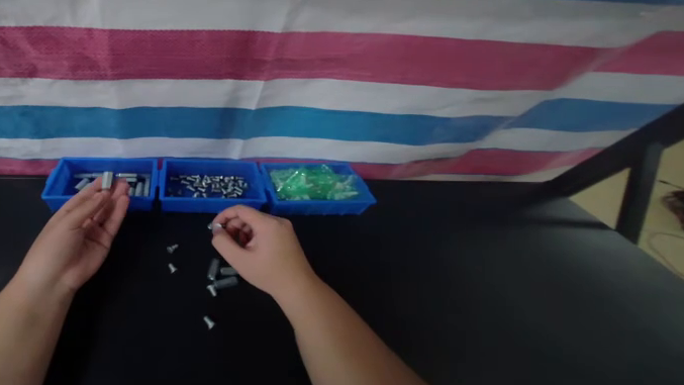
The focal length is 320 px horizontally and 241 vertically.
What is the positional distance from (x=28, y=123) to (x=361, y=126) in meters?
0.450

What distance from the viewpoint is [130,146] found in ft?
1.251

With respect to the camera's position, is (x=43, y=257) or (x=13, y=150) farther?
(x=13, y=150)

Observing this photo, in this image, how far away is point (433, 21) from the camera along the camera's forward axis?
0.356 meters

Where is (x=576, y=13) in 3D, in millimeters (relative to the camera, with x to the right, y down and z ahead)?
(228, -245, 407)

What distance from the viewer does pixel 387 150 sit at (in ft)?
1.839

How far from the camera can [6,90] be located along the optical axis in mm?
215

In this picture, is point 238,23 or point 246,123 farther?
point 246,123

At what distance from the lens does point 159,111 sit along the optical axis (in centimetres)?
33.6

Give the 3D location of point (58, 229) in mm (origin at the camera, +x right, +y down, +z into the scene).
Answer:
(-264, 64, 259)

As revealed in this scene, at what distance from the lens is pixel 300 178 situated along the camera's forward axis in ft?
1.593

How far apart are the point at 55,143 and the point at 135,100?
0.160m

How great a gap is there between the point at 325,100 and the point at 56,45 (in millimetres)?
322

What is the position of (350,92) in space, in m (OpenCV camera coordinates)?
(0.019, -0.159, 0.413)

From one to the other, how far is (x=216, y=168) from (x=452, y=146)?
1.244 feet

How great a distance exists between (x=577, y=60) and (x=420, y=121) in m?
0.173

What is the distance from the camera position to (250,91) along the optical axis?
35.5 cm

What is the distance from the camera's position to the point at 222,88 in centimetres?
33.2

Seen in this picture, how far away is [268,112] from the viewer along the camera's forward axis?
40.5 centimetres

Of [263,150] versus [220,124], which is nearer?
[220,124]

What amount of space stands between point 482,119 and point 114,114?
19.99 inches
